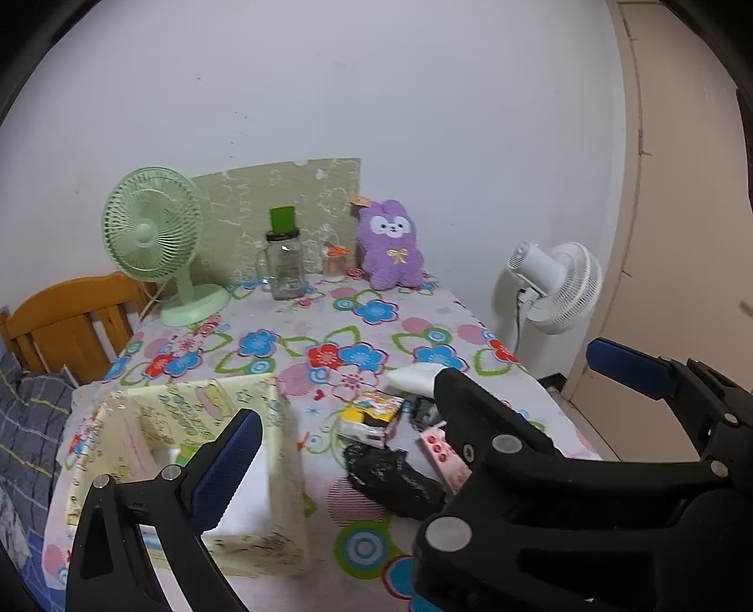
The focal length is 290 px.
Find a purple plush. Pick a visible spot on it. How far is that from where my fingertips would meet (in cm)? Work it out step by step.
Where the fingertips would meet: at (378, 404), depth ≈ 13.1 cm
Purple plush: at (393, 260), depth ≈ 60.5 cm
Ahead = object depth - fingertip depth = 60.5 - 13.1 = 47.4 cm
Right of the fingertips ≈ 3.1 cm
Down from the fingertips ≈ -18.2 cm
Straight-line distance = sqrt(ahead^2 + right^2 + down^2) = sqrt(47.4^2 + 3.1^2 + (-18.2)^2) = 50.9 cm
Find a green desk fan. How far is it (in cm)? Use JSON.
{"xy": [153, 221], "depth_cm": 34.7}
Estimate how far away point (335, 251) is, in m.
0.609
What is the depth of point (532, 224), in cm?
81.0
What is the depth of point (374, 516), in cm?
22.4
